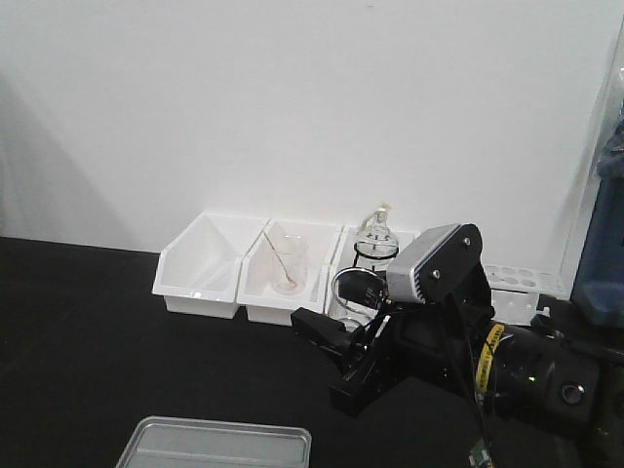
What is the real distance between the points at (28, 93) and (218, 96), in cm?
43.7
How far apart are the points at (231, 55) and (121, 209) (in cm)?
45.7
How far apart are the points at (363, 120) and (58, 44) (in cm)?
64.4
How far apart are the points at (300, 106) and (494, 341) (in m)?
0.705
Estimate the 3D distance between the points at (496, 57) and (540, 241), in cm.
35.9
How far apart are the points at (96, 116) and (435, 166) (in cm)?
72.5
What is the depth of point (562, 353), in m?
0.291
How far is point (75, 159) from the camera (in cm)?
109.1
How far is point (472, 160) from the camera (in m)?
0.893
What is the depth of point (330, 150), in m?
0.946
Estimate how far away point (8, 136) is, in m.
1.096
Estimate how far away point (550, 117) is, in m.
0.837
